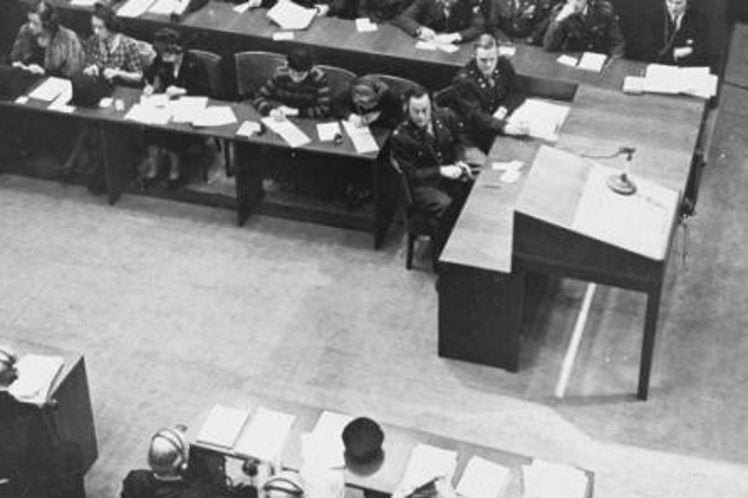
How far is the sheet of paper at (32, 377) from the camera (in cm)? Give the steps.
Edges: (44, 354), (27, 404)
Real size ≈ 27.4 cm
Apparent size = √((44 − 27)² + (404 − 354)²) = 53 px
Focal length ≈ 1330 px
Depth = focal length × real size ÷ apparent size = 1330 × 27.4 ÷ 53 = 687.6 cm
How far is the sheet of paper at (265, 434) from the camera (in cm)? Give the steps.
Edges: (270, 408), (257, 459)
Real size ≈ 26.2 cm
Apparent size = √((270 − 257)² + (459 − 408)²) = 53 px
Depth = focal length × real size ÷ apparent size = 1330 × 26.2 ÷ 53 = 657.5 cm
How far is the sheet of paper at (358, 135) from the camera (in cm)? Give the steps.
Edges: (352, 121), (369, 154)
Real size ≈ 25.9 cm
Apparent size = √((369 − 352)² + (154 − 121)²) = 37 px
Depth = focal length × real size ÷ apparent size = 1330 × 25.9 ÷ 37 = 931.0 cm
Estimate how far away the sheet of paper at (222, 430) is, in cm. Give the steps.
Edges: (201, 420), (242, 431)
Real size ≈ 21.5 cm
Apparent size = √((242 − 201)² + (431 − 420)²) = 42 px
Depth = focal length × real size ÷ apparent size = 1330 × 21.5 ÷ 42 = 680.8 cm
